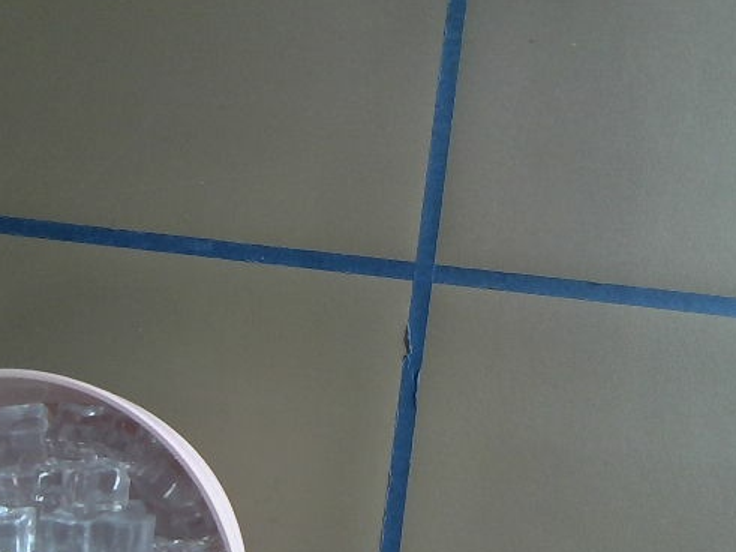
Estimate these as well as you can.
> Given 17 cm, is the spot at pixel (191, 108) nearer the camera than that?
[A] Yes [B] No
B
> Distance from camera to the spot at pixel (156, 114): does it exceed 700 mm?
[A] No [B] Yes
A
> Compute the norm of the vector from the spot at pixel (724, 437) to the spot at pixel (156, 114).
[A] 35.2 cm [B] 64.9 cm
A
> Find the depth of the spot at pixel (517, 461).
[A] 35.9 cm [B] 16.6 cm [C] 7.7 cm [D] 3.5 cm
A
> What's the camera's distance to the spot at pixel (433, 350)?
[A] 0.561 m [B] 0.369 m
B
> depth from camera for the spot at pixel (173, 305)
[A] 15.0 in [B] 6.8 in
A
